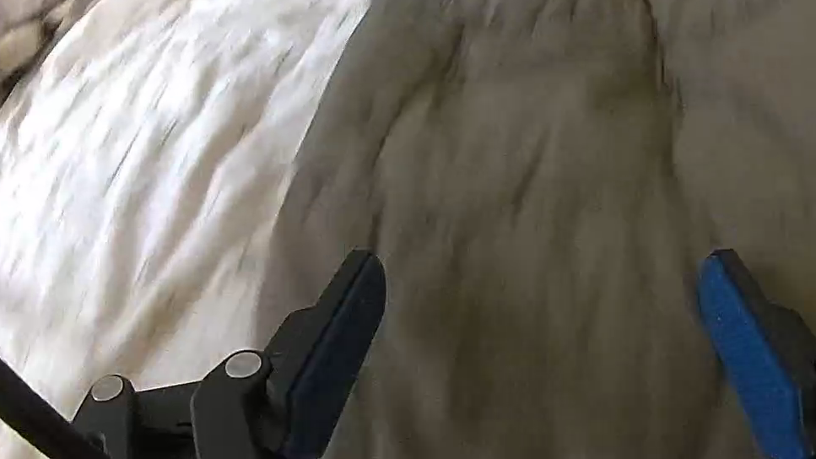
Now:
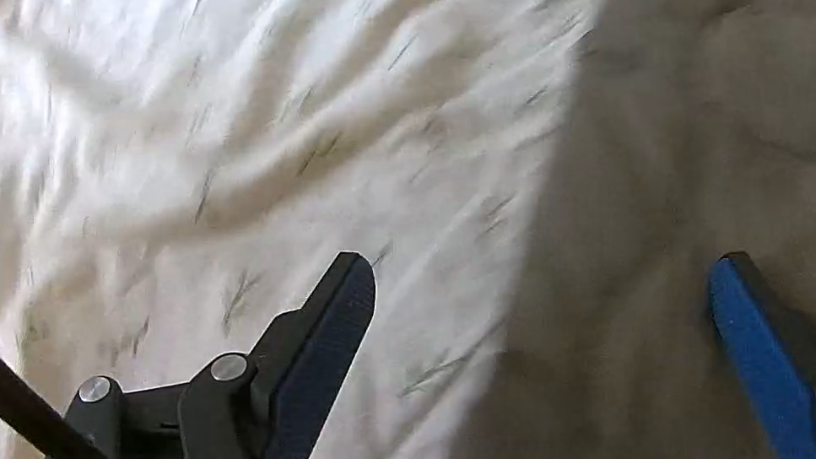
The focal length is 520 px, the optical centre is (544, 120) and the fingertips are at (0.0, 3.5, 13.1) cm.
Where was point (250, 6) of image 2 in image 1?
[103, 190]
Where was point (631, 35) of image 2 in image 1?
[330, 152]
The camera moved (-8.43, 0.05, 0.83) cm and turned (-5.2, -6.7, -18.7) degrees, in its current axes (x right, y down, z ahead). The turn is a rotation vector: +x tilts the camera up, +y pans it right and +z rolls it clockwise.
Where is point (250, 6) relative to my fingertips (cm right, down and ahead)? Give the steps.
Match in image 1: (103, 190)
Lens distortion: too large to triangulate
Depth ~ 28.3 cm
Right of the camera ~ -18.4 cm
Down from the camera ~ -7.1 cm
Offset = (right, down, depth) - fingertips = (-18.4, -7.1, 28.3) - (0.0, 3.5, 13.1) = (-18.4, -10.6, 15.2) cm
Is that point where the fingertips would close? no
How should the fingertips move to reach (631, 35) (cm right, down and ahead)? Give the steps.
Match in image 1: (330, 152)
Lens distortion: small
Without the rotation = (330, 152) rotated by (5.2, 6.7, 18.7) degrees = (405, 47)
Disparity in x = 405 - 631 = -226 px
Pixels from centre = 405 - 544 = -139 px
Depth = (focal length * move right - pixels from centre * move ahead) / disparity = (520 * (-8.43) - (-139) * 0.83) / (-226) = (-4383.6 - (-115.37)) / (-226) = -4268.23 / (-226) = 18.9 cm
Right of the camera = (x - centre x) * depth / focal length = (631 - 544) * 18.9 / 520 = 3.2 cm
Down from the camera = (y - centre y) * depth / focal length = (35 - 120) * 18.9 / 520 = -3.1 cm
Offset = (right, down, depth) - fingertips = (3.2, -3.1, 18.9) - (0.0, 3.5, 13.1) = (3.2, -6.6, 5.8) cm
Is that point where the fingertips would close? no
